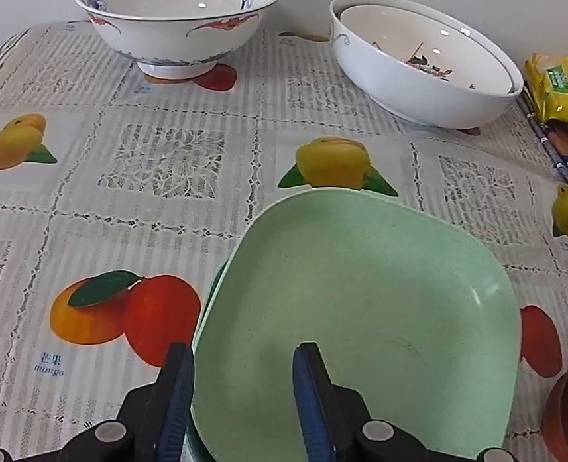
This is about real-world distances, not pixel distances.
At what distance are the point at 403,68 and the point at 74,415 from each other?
12.21 inches

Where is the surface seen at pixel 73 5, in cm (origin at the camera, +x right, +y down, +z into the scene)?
(-24.4, -27.7, 38.8)

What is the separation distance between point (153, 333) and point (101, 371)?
0.113 ft

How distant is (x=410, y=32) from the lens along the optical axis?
1.339 feet

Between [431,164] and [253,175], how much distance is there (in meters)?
0.147

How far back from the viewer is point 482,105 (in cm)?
29.5

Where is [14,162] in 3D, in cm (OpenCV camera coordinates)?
(-19.9, -5.4, 25.3)

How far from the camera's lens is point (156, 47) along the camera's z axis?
0.913 feet

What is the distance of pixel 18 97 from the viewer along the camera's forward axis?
0.983 feet

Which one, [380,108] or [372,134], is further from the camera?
[380,108]

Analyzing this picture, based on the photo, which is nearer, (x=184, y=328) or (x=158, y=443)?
(x=158, y=443)

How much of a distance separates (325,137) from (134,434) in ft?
0.898

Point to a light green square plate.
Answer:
[356,315]

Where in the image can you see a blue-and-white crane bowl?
(177, 16)

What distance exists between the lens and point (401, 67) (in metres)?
0.284

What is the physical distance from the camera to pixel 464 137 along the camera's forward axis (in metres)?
0.361

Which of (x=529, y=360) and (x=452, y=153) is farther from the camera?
(x=452, y=153)

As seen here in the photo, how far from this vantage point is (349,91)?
1.224ft

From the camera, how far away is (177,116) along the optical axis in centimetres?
30.7
